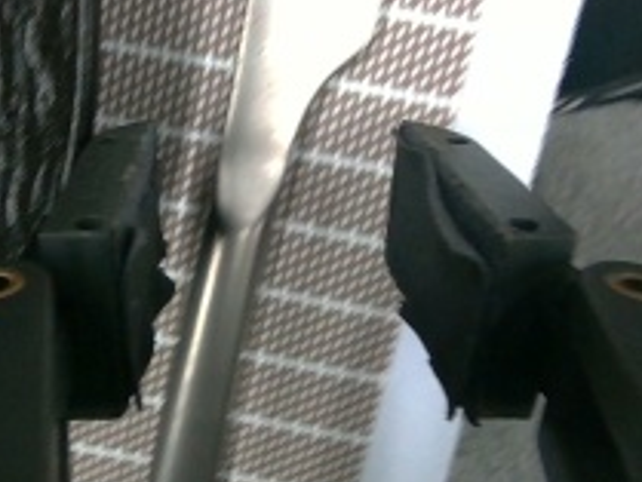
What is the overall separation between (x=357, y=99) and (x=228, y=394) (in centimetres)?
6.2

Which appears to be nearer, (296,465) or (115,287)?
(115,287)

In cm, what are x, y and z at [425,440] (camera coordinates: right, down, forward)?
(2.0, 3.9, 13.9)

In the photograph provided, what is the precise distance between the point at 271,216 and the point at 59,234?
56 mm

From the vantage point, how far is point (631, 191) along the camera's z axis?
67.5cm

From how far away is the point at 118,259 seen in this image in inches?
2.90

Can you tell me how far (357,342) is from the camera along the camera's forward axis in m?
0.131

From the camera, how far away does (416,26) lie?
11.3 centimetres

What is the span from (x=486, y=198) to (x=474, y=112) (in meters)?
0.040

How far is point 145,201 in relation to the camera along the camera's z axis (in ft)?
0.282

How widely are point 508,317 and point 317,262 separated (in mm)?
52

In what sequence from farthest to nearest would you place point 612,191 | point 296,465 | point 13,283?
point 612,191 > point 296,465 > point 13,283

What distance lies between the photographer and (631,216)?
2.243 feet

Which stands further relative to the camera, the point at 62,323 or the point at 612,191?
the point at 612,191

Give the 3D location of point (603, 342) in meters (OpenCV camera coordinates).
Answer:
(0.027, 0.010, 0.069)

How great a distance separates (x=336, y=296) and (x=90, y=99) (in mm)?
58

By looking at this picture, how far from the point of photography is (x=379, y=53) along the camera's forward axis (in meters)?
0.115

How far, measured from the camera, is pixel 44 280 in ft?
0.231

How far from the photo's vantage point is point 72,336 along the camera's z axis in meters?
0.076

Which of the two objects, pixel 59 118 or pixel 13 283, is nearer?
pixel 13 283

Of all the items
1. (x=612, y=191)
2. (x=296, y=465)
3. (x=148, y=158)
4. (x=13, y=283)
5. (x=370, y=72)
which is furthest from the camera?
(x=612, y=191)

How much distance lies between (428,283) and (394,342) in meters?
0.044

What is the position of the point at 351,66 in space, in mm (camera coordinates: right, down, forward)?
(5, -30, 115)
